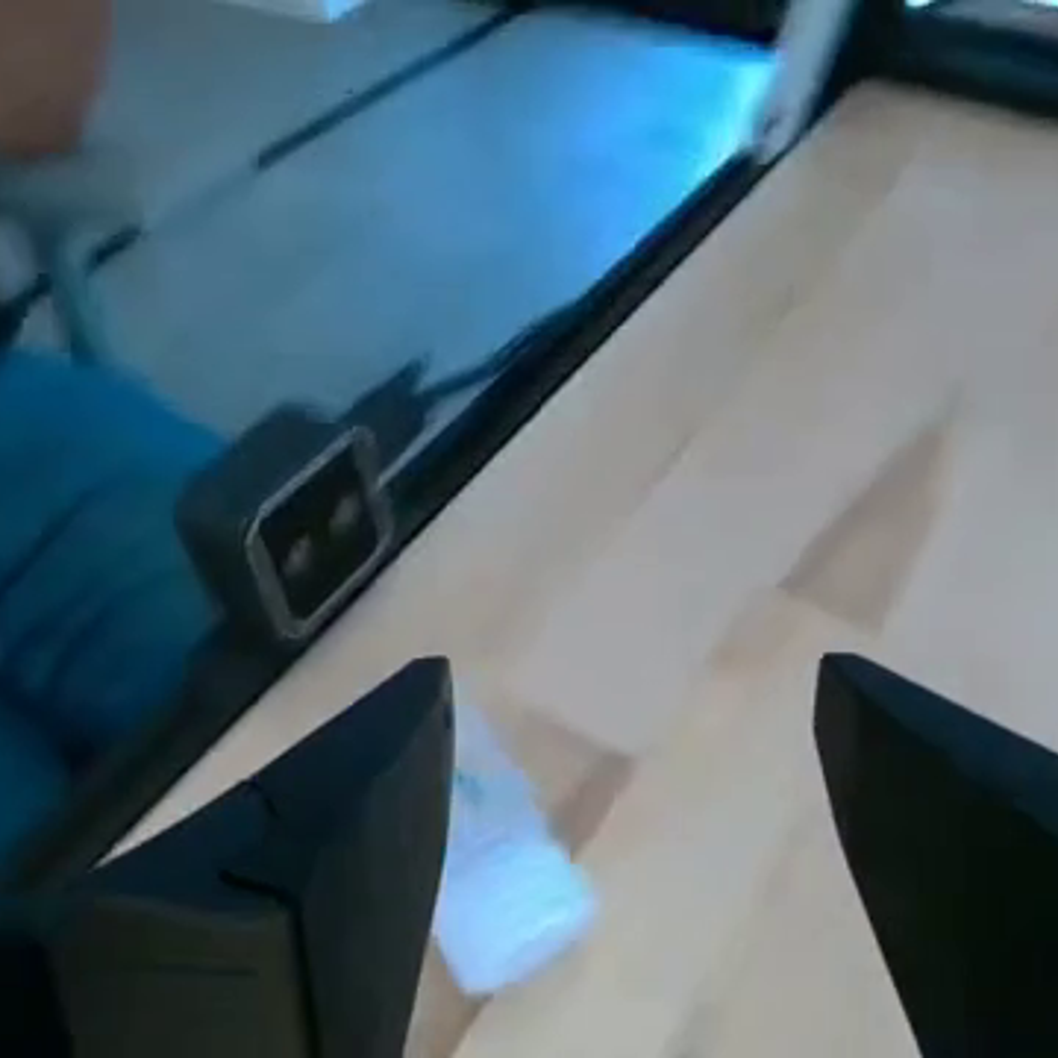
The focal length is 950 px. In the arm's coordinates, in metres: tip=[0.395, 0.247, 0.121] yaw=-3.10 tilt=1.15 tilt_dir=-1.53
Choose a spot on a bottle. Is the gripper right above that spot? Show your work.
Bottle: at (501, 889)
Where the gripper would land: (608, 1043)
Error right in the image ≈ -0.022 m
Error up in the image ≈ 0.021 m
Image right, in the arm's axes = (cos(yaw), sin(yaw)) = (cos(-3.10), sin(-3.10)) = (-0.999, -0.042)
Image up, in the arm's axes = (-sin(yaw), cos(yaw)) = (0.042, -0.999)
Move = error right × image right + error up × image up = -0.022 × (-0.999, -0.042) + 0.021 × (0.042, -0.999) = (0.023, -0.020) m
Goal = tip + move = (0.395, 0.247) + (0.023, -0.020) = (0.418, 0.227) m
Distance to move = √(0.023² + (-0.020)²) = 0.030 m
Lined up (within 0.02 m)? 0.030 ≥ 0.02, so no
